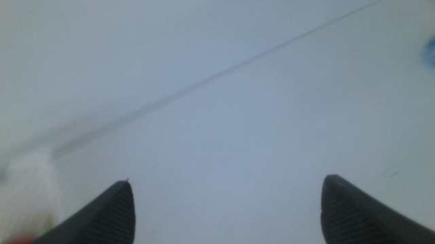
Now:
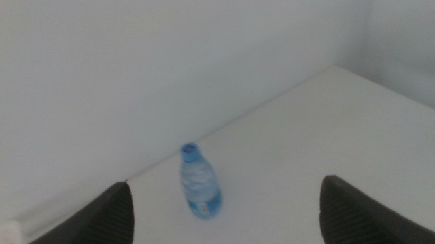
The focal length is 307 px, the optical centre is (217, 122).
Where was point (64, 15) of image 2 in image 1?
out of view
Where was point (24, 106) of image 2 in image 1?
[56, 15]
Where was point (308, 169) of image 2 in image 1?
[365, 116]
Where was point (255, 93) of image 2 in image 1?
[315, 15]
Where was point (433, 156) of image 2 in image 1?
out of view
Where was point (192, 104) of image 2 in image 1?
[244, 24]
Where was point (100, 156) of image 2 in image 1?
[137, 77]
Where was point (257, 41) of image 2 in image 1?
out of view
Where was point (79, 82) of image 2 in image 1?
out of view
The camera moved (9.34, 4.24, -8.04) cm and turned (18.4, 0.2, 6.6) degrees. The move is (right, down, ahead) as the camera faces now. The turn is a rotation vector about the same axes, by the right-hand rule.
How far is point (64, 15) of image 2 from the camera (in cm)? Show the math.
In image 1: out of view, so can't triangulate
Estimated depth: about 44.6 cm
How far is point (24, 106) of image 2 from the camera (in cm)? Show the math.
In image 1: (56, 15)
Lens distortion: small
Without the rotation = (56, 15) rotated by (-18.4, -0.2, -6.6) degrees = (57, 135)
Disparity in x = 57 - 24 = 33 px
Pixels from centre = 57 - 217 = -160 px
Depth = (focal length * move right - pixels from centre * move ahead) / disparity = (307 * 9.34 - (-160) * (-8.04)) / 33 = (2867.38 - 1286.4) / 33 = 1580.98 / 33 = 47.9 cm
